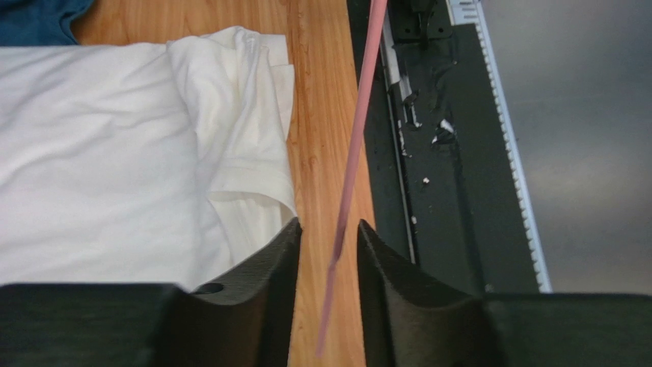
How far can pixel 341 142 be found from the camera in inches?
13.69

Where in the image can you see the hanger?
(352, 164)

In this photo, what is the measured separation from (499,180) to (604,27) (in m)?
0.264

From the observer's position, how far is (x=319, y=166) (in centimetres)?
33.9

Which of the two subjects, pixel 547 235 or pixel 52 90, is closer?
pixel 52 90

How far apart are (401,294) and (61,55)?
0.404m

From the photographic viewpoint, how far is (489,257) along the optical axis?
32.5 cm

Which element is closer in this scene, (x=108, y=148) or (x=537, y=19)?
(x=108, y=148)

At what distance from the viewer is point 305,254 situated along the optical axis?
316mm

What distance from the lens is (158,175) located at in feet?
1.019

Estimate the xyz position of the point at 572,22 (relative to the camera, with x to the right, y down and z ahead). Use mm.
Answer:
(304, -206, 410)

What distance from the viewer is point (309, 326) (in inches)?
11.80

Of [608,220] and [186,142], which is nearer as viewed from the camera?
[186,142]

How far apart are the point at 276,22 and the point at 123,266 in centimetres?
29.9

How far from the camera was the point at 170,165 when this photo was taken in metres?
0.315

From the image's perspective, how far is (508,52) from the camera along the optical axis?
0.390 m

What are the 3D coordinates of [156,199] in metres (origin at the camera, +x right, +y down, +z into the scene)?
(-0.161, 0.012, 0.305)

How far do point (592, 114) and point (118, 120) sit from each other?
20.04 inches
